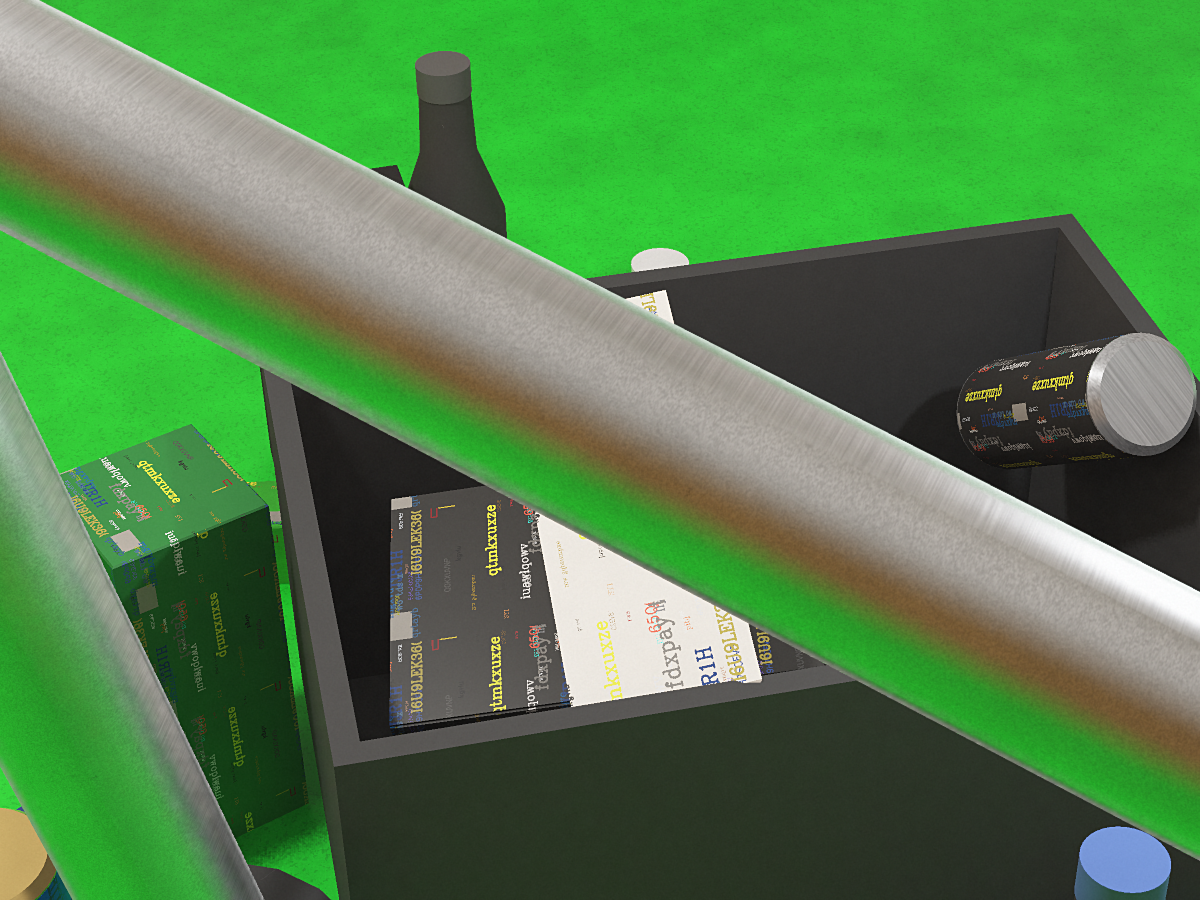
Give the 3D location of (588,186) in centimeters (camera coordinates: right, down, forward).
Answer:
(-0.8, -18.3, 159.4)

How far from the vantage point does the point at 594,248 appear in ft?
5.012

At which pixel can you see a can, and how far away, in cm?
(1078,403), 98.2 cm

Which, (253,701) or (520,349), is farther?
(253,701)

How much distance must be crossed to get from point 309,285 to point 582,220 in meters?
1.032

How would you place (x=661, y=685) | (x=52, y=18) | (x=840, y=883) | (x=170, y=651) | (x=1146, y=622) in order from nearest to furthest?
(x=1146, y=622), (x=52, y=18), (x=661, y=685), (x=840, y=883), (x=170, y=651)

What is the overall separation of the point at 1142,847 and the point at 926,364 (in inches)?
16.38

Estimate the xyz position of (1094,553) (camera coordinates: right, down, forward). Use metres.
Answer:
(0.113, 0.024, 0.524)

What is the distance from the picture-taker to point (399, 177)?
125.0 centimetres

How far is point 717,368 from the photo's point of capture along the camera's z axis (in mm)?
534

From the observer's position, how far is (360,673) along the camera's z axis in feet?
3.880

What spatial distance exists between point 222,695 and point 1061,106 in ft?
2.908

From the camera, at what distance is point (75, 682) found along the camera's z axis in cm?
68.8

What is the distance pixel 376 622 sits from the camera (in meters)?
1.165

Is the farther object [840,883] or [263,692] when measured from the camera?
[263,692]

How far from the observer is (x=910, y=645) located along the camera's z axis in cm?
51.8

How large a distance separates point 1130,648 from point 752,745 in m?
0.363

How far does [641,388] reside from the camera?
52.6 centimetres
